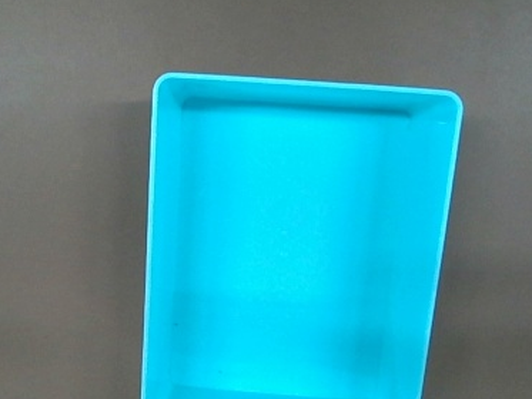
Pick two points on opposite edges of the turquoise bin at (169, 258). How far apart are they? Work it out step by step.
Real size ≈ 24.1 cm
Opposite edges: (147, 255), (437, 279)
Size in pixels = sqrt((437 - 147)^2 + (279 - 255)^2) = 291 px
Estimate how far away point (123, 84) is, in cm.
53.3
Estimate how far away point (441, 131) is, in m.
0.45
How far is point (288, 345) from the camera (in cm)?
56.8
